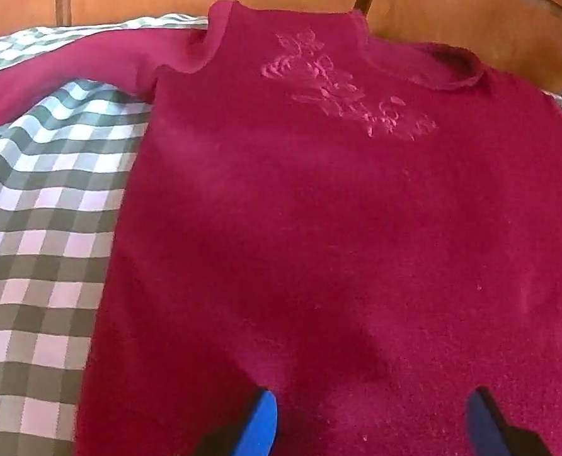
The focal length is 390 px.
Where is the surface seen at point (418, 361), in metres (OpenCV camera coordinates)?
(0.053, 0.052, 0.138)

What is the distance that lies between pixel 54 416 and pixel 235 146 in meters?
0.155

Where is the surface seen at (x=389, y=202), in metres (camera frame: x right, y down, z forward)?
(0.055, -0.014, 0.194)

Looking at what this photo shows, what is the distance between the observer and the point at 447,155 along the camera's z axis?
0.232 metres

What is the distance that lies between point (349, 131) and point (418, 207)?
68mm

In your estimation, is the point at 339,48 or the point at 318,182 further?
the point at 339,48

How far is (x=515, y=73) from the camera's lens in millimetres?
482

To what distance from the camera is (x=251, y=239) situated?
0.555ft

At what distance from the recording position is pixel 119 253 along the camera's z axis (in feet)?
0.526

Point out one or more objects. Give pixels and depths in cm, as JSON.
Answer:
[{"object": "magenta long-sleeved sweater", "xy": [368, 231], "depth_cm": 17.9}]

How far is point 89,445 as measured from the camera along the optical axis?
0.108m

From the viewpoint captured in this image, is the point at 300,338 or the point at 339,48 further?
the point at 339,48

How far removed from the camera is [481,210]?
202 millimetres

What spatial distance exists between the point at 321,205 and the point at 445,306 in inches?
2.97

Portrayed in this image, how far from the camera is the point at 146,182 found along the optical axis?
0.186m

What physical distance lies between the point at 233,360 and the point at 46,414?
8.0 cm

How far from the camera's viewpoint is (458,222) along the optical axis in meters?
0.192

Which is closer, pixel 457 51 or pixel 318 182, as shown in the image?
pixel 318 182
